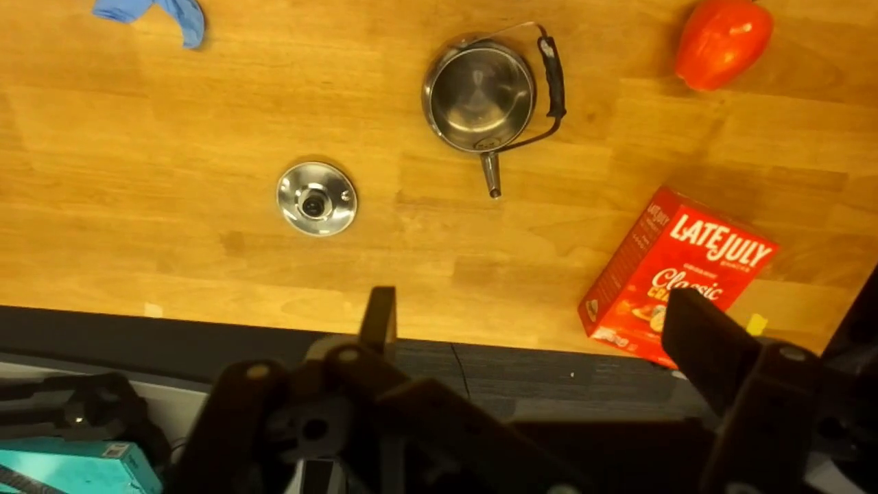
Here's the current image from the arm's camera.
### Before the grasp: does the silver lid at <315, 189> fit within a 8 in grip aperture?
yes

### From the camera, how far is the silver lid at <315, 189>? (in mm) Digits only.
583

